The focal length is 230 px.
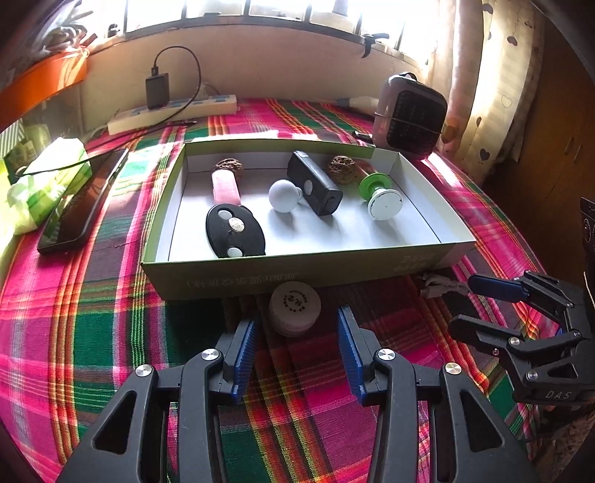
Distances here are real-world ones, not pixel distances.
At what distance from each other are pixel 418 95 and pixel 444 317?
0.30m

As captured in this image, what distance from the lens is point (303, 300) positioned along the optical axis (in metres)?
0.12

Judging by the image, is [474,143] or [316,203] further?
[474,143]

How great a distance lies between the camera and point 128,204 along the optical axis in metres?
0.17

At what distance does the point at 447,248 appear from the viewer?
0.473 ft

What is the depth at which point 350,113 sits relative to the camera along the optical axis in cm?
46.4

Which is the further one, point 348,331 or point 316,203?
point 316,203

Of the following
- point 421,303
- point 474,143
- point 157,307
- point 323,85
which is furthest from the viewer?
point 474,143

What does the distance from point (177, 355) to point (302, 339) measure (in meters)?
0.07

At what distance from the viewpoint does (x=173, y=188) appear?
15.3cm

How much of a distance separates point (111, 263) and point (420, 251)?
0.722ft

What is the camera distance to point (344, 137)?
12.76 inches

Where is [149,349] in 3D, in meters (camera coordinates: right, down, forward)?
(-0.082, 0.054, 0.100)

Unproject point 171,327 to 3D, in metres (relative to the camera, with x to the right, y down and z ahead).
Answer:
(-0.072, 0.043, 0.112)

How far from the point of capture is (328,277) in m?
0.13

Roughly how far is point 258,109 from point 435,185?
347mm

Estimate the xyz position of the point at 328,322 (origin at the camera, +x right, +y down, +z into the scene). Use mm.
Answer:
(19, 42, 131)

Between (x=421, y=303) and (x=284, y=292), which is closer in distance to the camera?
(x=284, y=292)

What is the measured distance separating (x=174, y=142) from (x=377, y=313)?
1.009 feet

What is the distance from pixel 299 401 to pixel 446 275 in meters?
0.16

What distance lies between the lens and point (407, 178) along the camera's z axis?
230 mm

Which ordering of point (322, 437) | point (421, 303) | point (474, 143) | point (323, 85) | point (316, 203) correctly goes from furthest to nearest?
point (474, 143) → point (323, 85) → point (316, 203) → point (421, 303) → point (322, 437)

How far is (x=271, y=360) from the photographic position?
4.39 inches
